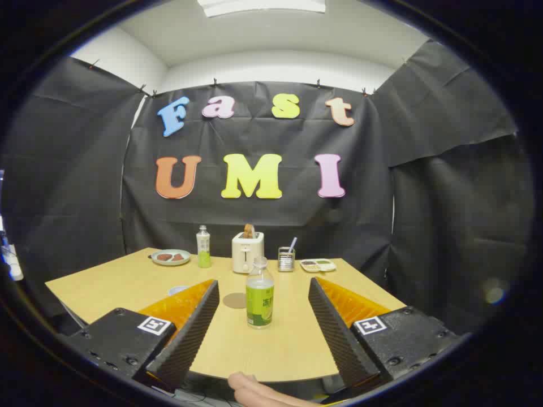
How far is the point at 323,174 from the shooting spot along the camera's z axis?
102.0cm

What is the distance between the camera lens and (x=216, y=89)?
1.04m

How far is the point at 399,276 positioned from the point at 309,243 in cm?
66.1

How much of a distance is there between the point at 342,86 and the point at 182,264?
1741mm

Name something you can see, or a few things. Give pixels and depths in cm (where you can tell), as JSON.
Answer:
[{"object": "round coaster", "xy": [234, 299], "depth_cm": 45.6}, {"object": "bottle", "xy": [259, 294], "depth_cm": 32.4}, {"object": "table", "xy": [125, 282], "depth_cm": 40.7}, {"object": "toaster", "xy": [247, 252], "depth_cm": 69.2}, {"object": "cup", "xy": [177, 290]}, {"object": "plate", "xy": [170, 257], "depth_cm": 76.9}]

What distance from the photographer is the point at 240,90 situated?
41.27 inches

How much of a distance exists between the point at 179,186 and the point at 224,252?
0.52 metres

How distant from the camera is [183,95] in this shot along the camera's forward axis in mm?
1024

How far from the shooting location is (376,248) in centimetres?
97.5

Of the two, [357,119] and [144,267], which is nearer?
[144,267]

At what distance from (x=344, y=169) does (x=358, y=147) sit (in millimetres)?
217

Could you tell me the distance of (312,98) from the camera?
3.500 feet

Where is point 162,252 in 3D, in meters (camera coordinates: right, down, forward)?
(-0.573, 0.292, 0.798)

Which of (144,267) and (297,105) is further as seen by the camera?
(297,105)

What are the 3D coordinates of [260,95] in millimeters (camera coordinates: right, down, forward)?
(-70, -868, 1054)

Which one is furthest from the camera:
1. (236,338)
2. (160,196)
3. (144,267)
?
(160,196)

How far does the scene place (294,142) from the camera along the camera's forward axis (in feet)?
3.44

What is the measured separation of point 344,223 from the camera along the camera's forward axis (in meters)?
1.00
